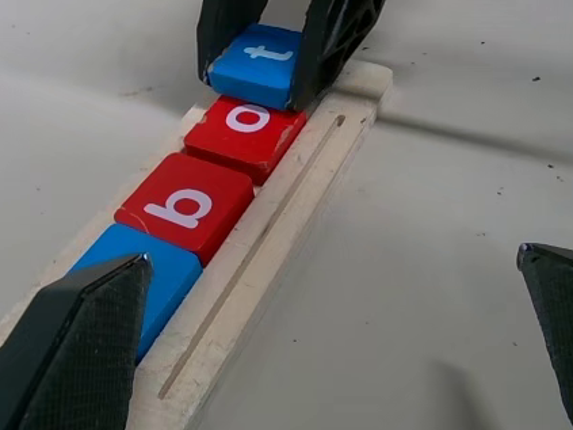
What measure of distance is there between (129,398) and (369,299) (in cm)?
6.8

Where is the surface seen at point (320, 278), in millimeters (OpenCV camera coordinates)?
(9, 17, 143)

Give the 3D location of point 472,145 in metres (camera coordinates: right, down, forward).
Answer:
(0.060, -0.022, 0.174)

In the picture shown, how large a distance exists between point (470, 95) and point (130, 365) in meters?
0.152

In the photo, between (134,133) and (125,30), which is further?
(125,30)

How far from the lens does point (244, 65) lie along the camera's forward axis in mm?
180

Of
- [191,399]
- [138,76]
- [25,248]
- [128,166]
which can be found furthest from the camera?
[138,76]

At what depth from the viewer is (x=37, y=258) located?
0.512ft

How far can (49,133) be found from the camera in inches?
7.75

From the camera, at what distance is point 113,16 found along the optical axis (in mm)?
251

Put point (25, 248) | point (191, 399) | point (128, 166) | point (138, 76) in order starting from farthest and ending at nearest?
point (138, 76), point (128, 166), point (25, 248), point (191, 399)

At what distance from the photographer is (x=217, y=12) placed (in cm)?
18.4

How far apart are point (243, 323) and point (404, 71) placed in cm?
12.2

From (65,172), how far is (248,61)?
0.072 meters

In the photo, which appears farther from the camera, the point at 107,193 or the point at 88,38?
the point at 88,38

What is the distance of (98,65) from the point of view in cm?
22.5

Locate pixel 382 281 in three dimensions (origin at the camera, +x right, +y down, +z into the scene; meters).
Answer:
(0.026, 0.018, 0.141)

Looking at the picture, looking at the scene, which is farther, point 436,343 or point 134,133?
point 134,133

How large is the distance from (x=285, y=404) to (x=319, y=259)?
43 millimetres

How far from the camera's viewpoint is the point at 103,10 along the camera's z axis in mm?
257

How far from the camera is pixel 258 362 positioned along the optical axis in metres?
0.128

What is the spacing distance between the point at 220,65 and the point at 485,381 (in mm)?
127

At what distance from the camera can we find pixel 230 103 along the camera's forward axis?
18.2 centimetres
